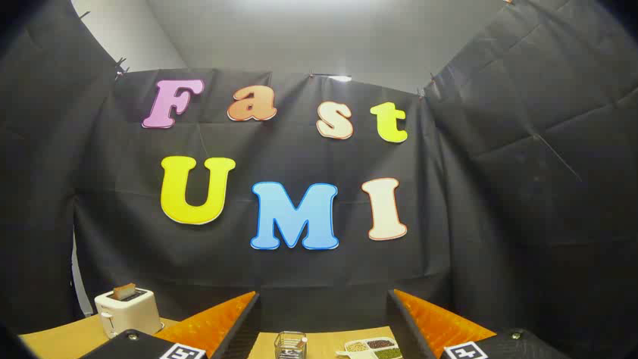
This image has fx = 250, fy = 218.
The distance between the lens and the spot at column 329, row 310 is 74.1 centimetres.
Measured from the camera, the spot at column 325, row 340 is 58.4 centimetres away.
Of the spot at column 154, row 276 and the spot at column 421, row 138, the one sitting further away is the spot at column 421, row 138.
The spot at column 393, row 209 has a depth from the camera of 88.9 centimetres.
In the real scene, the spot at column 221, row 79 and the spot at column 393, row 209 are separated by 110.0 centimetres, point to point.
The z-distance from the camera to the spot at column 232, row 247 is 81.5 centimetres.
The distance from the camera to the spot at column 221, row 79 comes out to 113.4 centimetres.
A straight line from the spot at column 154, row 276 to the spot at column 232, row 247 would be 37.5 centimetres long.
